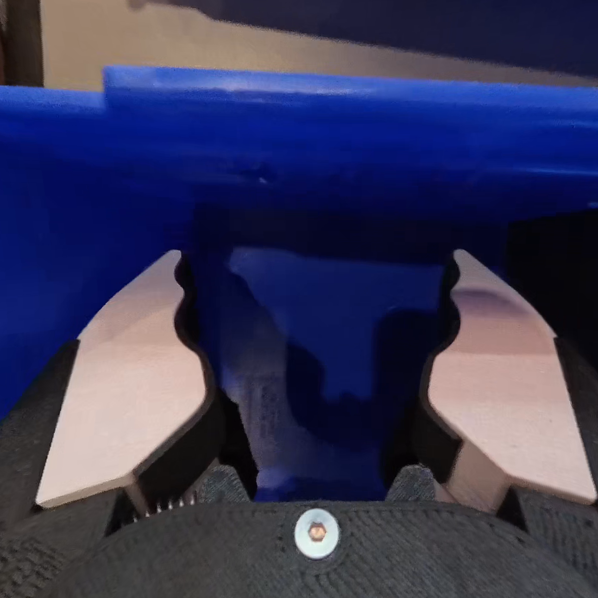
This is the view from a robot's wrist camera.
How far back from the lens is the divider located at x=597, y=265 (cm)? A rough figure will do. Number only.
10
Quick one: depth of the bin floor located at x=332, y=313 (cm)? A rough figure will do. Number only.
16
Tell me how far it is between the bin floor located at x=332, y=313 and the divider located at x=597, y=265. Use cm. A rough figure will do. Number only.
10
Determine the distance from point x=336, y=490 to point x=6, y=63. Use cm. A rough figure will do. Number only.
23
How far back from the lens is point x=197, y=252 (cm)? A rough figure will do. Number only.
16
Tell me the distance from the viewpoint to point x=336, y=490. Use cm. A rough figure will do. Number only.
18
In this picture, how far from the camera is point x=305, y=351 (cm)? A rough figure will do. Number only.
17
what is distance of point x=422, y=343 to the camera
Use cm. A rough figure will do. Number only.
16
